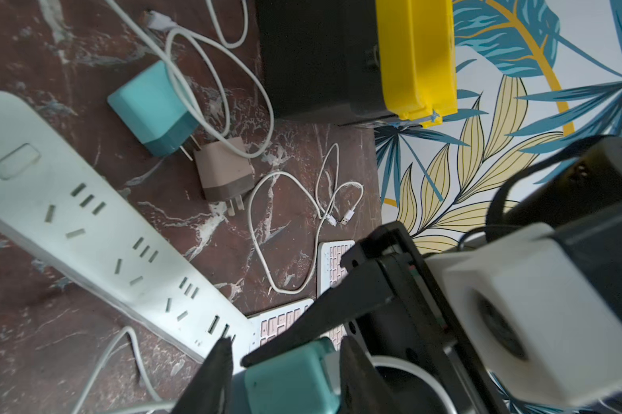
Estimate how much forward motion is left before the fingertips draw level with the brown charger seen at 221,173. 13 centimeters
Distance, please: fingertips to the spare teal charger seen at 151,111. 15 centimeters
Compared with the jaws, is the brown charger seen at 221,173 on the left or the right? left
